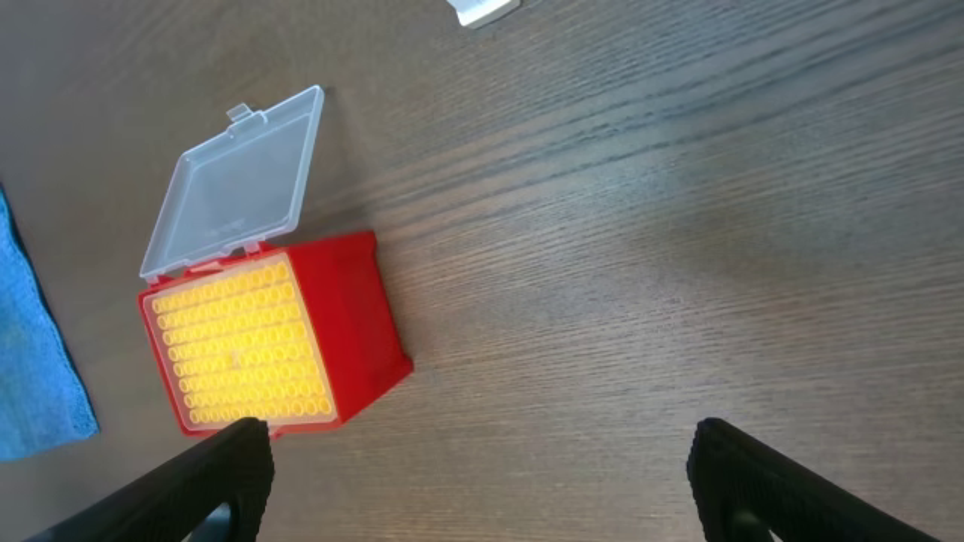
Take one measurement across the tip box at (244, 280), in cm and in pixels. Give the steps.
Real size ≈ 13.8 cm
Edges: (140, 314), (373, 238)
Size in pixels = √((373 − 140)² + (314 − 238)²) = 245 px
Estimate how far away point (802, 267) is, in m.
0.183
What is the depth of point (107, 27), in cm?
32.7
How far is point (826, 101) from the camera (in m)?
0.170
